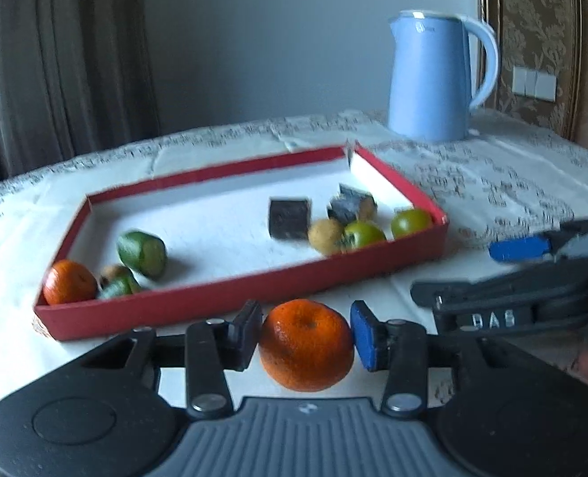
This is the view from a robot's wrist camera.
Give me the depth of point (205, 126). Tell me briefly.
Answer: The image puts point (205, 126) at a depth of 49.0 in.
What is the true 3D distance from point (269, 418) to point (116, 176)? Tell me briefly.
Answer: Going straight from point (269, 418) to point (116, 176) covers 19.2 in.
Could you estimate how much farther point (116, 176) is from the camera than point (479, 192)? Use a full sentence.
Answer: From the viewpoint, point (116, 176) is farther than point (479, 192) by approximately 3.8 in.
